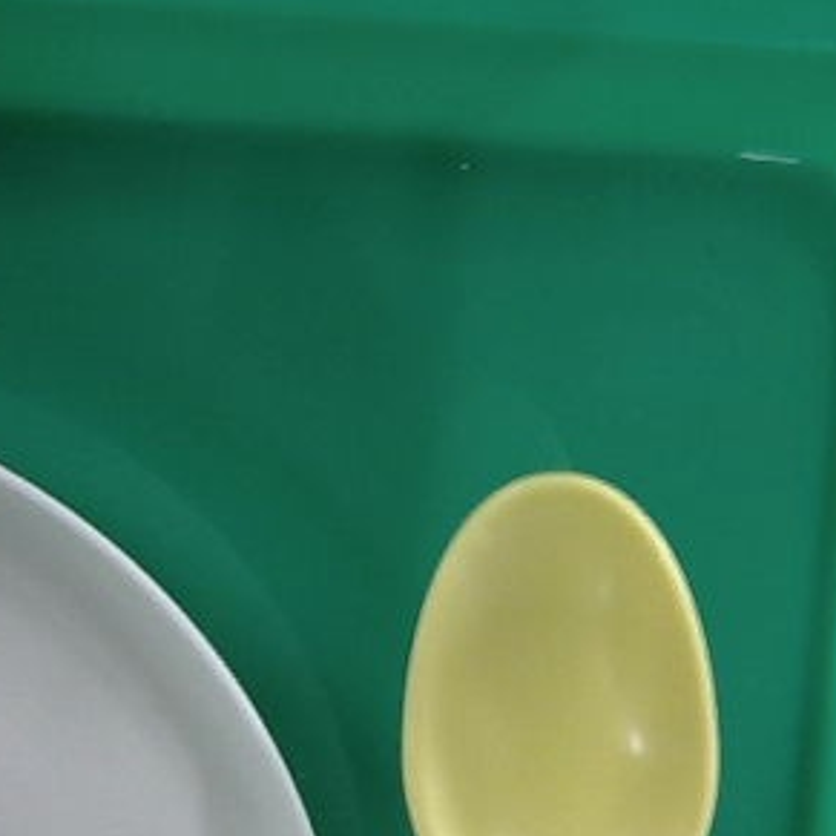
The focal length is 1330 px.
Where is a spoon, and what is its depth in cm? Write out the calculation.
Location: (558, 719)
Endpoints: (406, 794), (713, 794)
Size in pixels = 713 - 406 = 307 px
True size ≈ 3.6 cm
Distance = focal length · true size / size in pixels = 1330 · 3.6 / 307 = 15.6 cm
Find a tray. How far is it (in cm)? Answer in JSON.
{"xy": [282, 225], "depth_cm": 19.9}
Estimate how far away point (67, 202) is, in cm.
19.8
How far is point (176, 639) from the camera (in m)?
0.190
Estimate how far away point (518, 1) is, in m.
0.167
